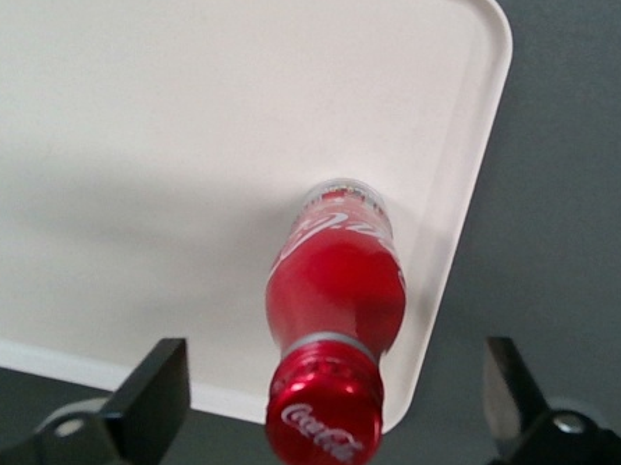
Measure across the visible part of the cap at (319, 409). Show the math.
True size: about 2.9 cm
Edge pixels: (268, 409), (380, 409)
Size in the image = 380 - 268 = 112 px
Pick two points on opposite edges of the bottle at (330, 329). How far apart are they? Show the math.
True size: about 4.3 cm
Edge pixels: (270, 329), (398, 329)
Size in the image = 398 - 270 = 128 px
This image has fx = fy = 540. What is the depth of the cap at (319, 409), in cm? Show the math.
Depth = focal length * true size / size in the image = 540 * 2.9 / 112 = 14.0 cm
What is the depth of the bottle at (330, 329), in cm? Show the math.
Depth = focal length * true size / size in the image = 540 * 4.3 / 128 = 18.1 cm
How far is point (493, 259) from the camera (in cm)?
30.8
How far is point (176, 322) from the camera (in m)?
0.304
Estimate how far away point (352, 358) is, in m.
0.142
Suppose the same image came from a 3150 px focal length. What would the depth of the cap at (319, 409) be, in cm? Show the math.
Depth = focal length * true size / size in the image = 3150 * 2.9 / 112 = 81.6 cm
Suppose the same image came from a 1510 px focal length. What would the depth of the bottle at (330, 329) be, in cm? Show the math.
Depth = focal length * true size / size in the image = 1510 * 4.3 / 128 = 50.7 cm
